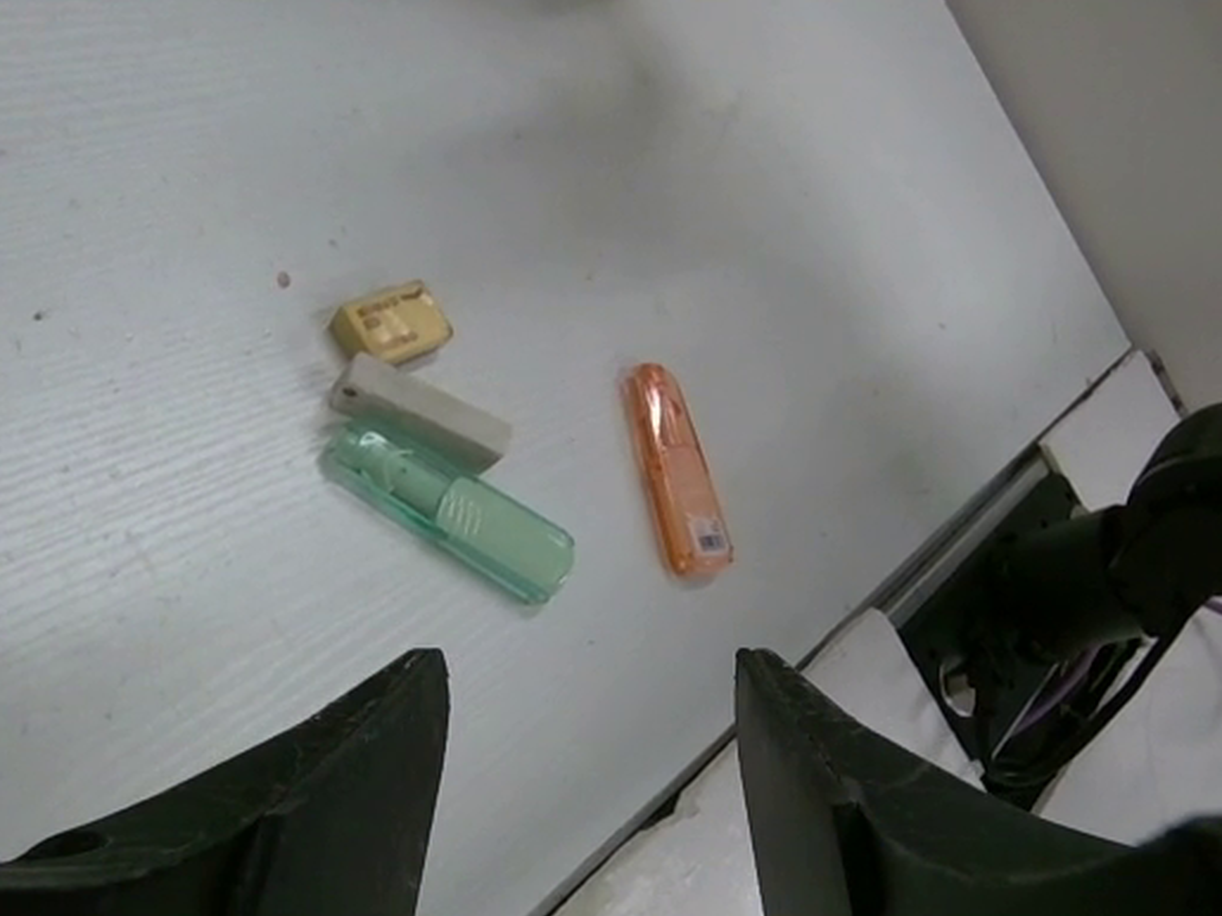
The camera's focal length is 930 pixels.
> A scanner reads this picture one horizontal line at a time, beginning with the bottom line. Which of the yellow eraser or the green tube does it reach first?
the green tube
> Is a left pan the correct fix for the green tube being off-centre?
yes
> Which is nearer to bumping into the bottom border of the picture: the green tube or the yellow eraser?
the green tube
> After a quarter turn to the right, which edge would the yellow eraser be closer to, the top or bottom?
top
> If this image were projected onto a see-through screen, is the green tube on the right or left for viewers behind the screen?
right
